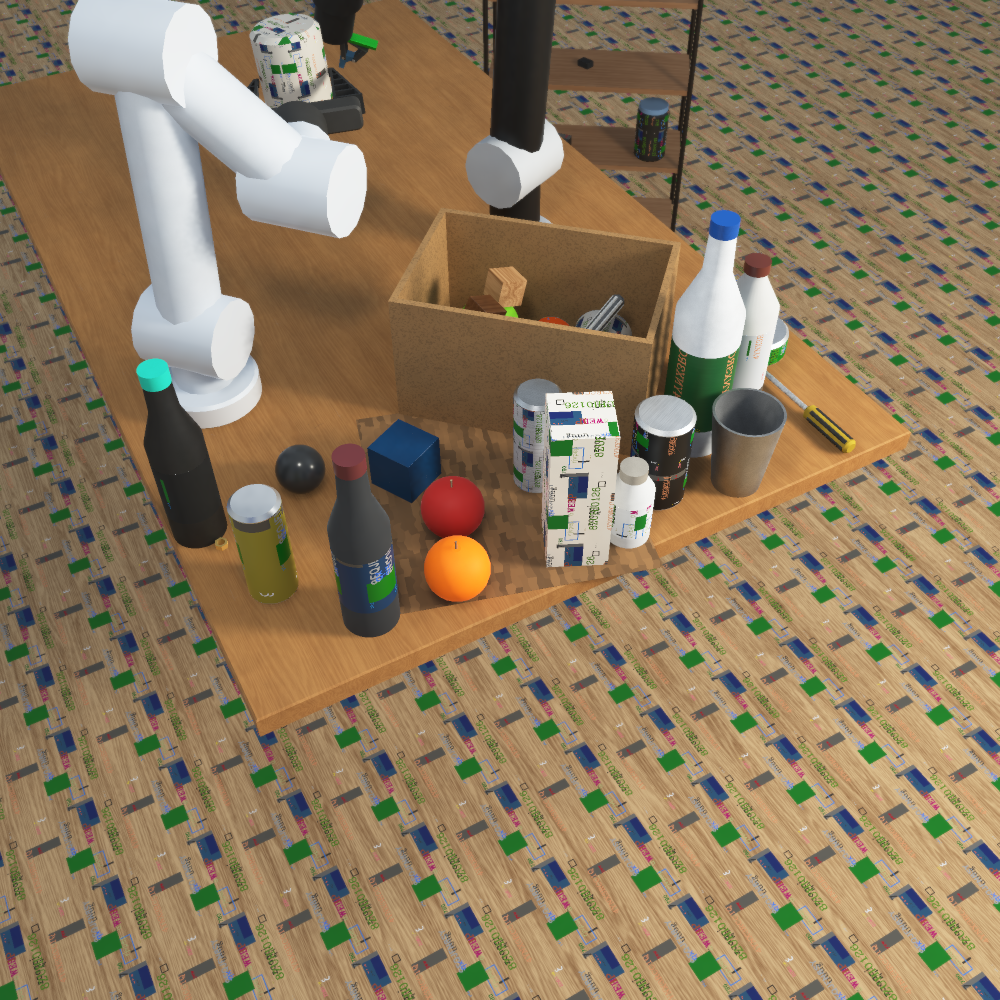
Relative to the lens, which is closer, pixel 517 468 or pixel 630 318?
pixel 517 468

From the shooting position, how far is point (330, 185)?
114.0 cm

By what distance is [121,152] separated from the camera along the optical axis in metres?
1.814

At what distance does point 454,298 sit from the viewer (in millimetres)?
1467

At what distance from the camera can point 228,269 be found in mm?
1586

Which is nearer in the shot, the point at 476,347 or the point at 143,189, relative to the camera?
the point at 143,189

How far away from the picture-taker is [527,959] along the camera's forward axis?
6.017 feet

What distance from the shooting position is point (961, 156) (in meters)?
3.600

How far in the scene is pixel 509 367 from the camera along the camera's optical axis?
1.270m

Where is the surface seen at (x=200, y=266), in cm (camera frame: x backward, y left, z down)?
(-123.9, 33.4, -26.0)

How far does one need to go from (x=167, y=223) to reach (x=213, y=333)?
0.133 meters

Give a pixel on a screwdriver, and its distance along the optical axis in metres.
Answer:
(819, 420), 1.333 metres

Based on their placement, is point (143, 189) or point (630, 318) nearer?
point (143, 189)

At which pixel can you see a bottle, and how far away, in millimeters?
[632,504], 1167 millimeters

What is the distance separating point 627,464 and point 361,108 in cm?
54.8

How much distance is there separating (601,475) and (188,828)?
127.3cm

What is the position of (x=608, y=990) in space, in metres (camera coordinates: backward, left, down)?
(-1.799, -0.176, 0.794)

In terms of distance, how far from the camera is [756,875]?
1931 millimetres

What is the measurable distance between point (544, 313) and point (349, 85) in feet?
1.204
